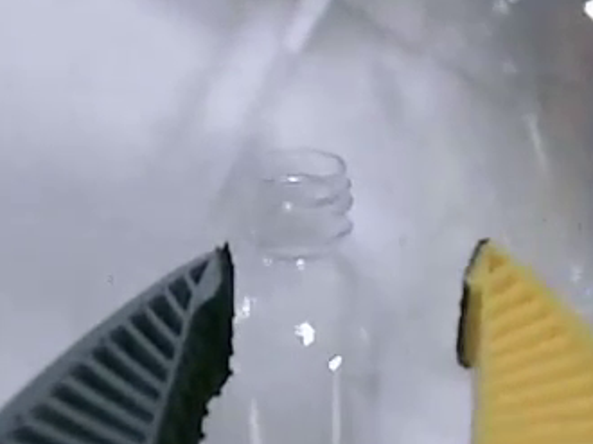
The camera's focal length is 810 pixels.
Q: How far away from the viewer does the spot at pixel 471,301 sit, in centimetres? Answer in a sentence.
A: I'd estimate 12.3 centimeters.
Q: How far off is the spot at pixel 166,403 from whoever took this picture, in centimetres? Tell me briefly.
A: Depth: 10.2 centimeters.
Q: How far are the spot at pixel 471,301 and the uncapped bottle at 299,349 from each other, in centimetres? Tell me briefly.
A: Roughly 7.1 centimeters in a straight line.
